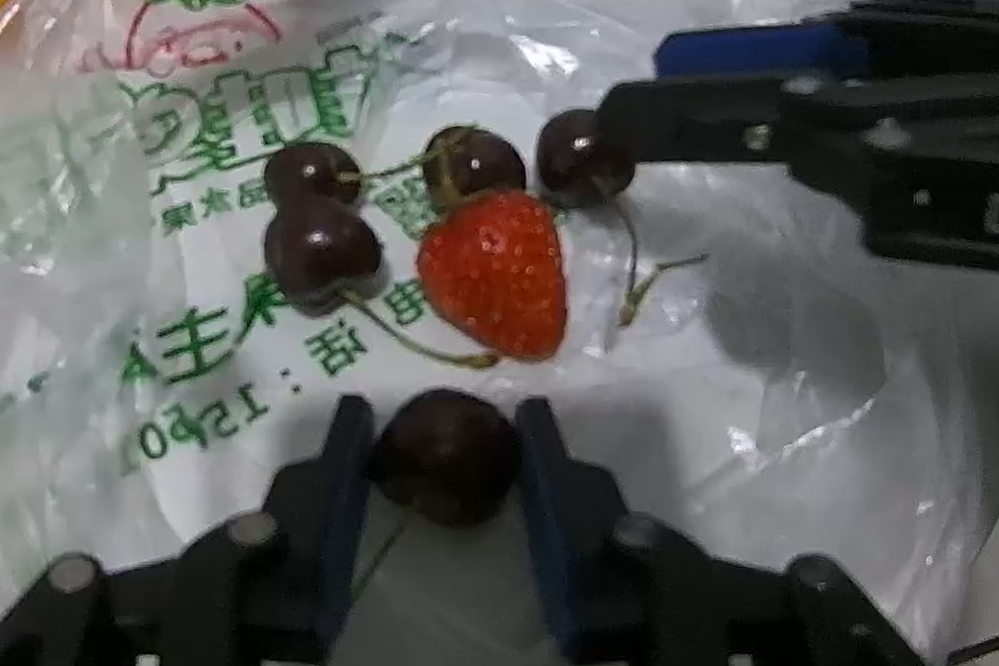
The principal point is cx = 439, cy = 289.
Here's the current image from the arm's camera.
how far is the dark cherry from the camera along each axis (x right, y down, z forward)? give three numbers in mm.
(2, 35, 107)
